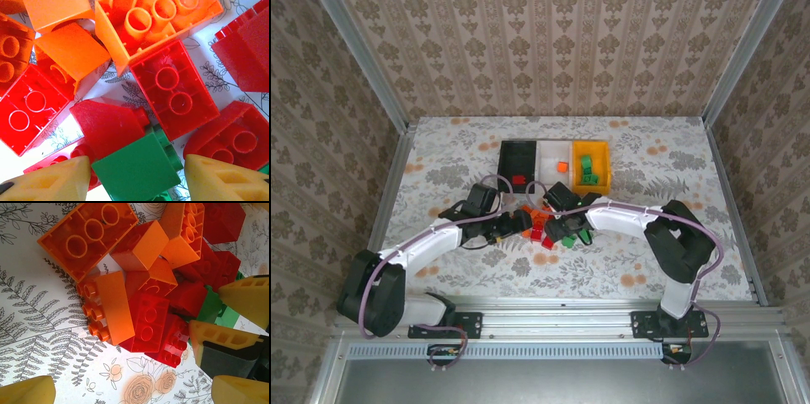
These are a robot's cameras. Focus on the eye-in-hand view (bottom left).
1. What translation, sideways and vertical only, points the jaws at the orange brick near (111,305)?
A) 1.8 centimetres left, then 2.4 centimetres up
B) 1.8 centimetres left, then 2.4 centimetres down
A
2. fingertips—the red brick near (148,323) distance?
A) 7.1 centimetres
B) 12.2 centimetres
A
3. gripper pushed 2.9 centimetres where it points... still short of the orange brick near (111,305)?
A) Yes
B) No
A
